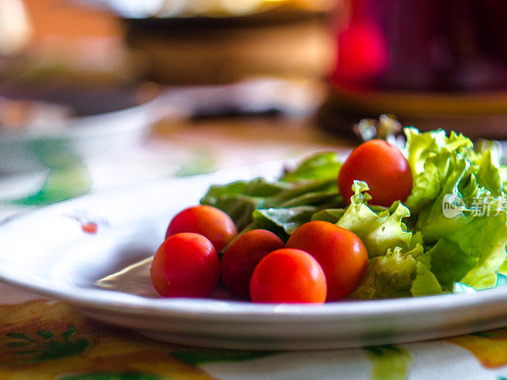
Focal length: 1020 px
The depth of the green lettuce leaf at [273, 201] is 44 centimetres.
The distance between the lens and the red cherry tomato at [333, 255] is 36 centimetres.
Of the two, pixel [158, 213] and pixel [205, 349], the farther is pixel [158, 213].
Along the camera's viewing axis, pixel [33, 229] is 41 centimetres out.
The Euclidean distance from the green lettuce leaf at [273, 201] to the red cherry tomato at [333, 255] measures 9 centimetres.
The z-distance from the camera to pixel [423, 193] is 40 centimetres.
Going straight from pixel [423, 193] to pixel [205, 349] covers 11 centimetres.
